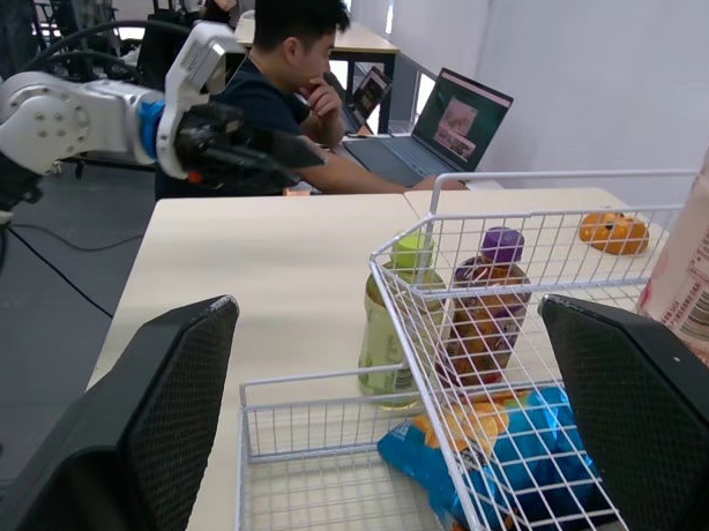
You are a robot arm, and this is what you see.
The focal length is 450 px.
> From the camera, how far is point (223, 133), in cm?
35.2cm.
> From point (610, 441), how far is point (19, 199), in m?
0.408m.
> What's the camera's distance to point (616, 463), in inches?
3.0in.
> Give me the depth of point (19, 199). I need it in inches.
13.5in.
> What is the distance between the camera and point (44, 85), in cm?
32.9cm.
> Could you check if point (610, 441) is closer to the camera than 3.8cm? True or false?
False.
